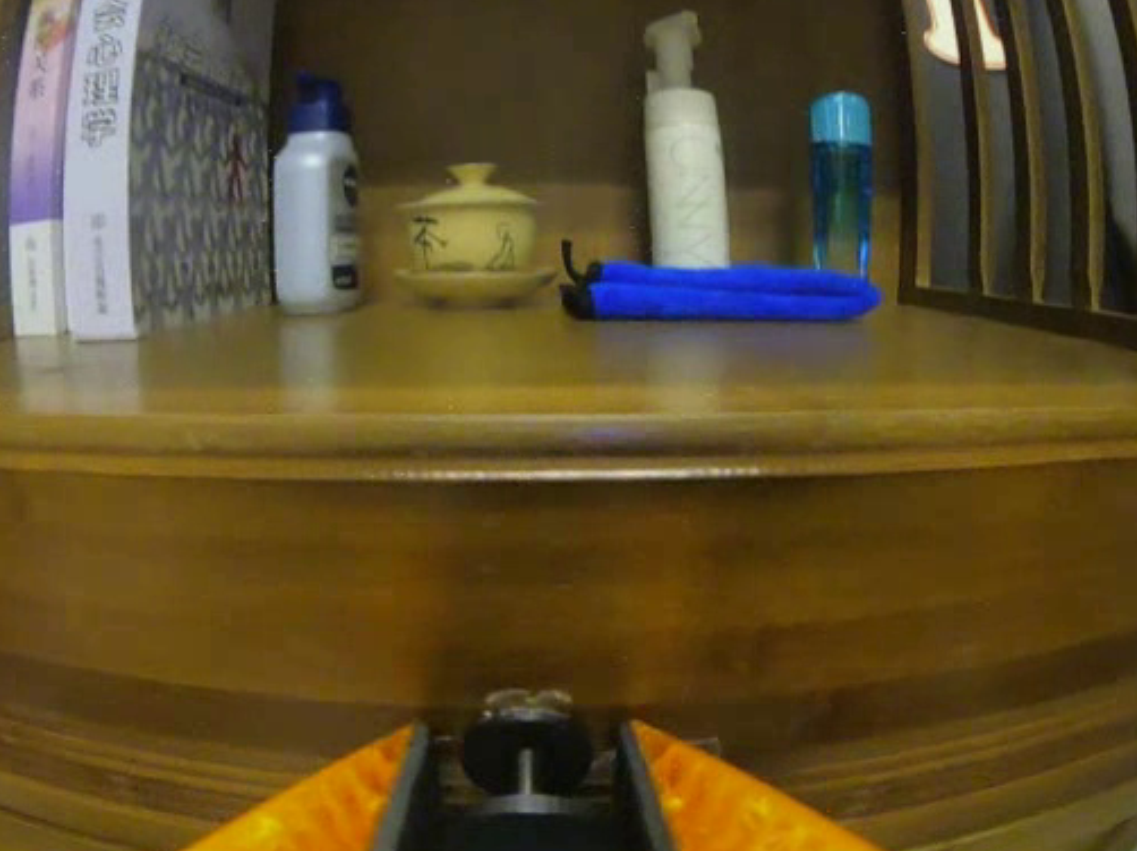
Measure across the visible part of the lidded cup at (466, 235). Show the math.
Real size ≈ 6.7 cm
Edges: (404, 235), (537, 235)
Size in the image = 537 - 404 = 133 px
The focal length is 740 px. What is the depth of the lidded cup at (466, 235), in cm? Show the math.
Distance = focal length * real size / size in the image = 740 * 6.7 / 133 = 37.3 cm
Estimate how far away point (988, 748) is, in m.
0.150
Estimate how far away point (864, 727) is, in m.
0.146
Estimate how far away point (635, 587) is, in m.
0.137
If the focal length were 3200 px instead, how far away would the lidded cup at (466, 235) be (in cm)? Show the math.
Distance = focal length * real size / size in the image = 3200 * 6.7 / 133 = 161.2 cm
